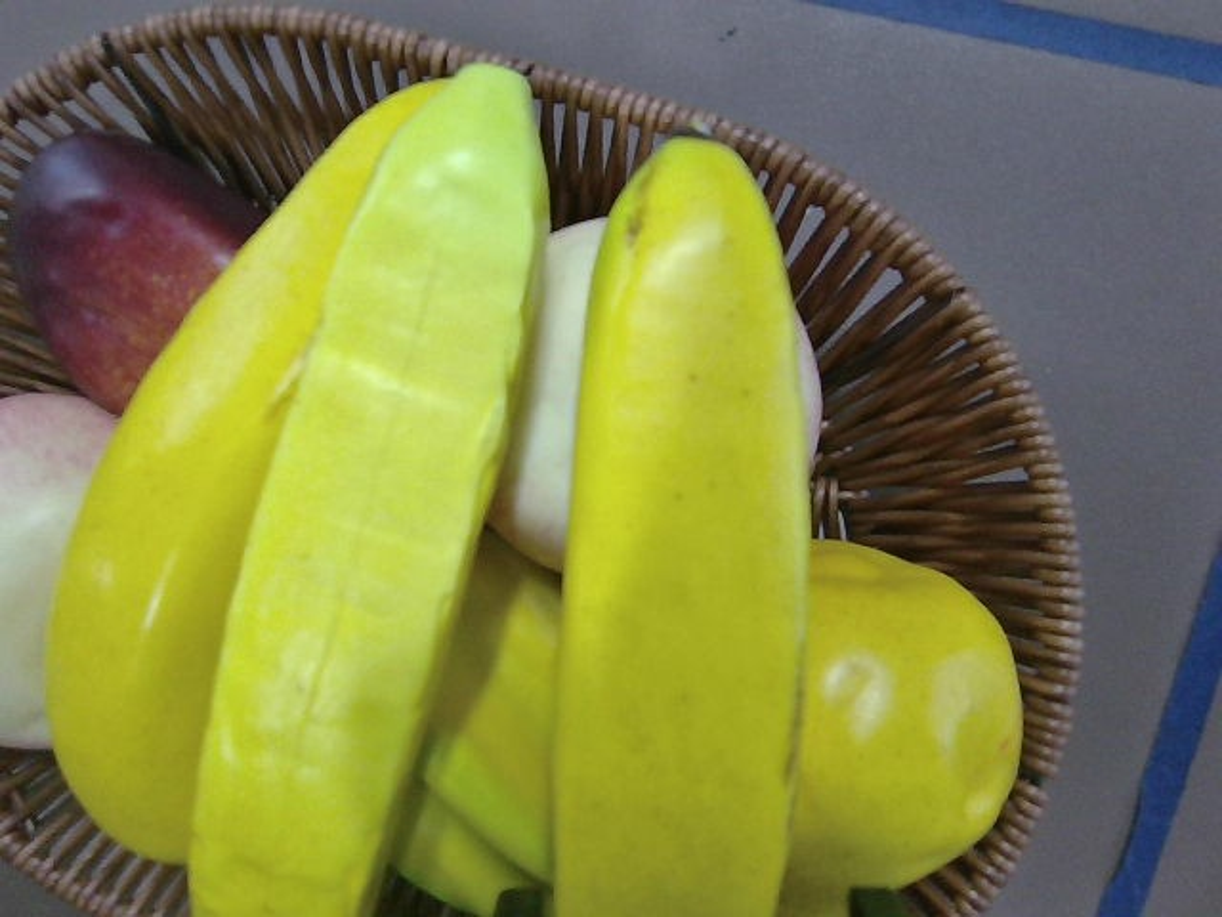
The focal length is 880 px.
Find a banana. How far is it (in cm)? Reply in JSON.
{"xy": [690, 530], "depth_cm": 12.6}
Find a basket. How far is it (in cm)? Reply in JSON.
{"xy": [940, 467], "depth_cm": 20.5}
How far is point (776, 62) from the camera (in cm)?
23.4
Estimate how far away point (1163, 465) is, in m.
0.22
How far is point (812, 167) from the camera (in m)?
0.19
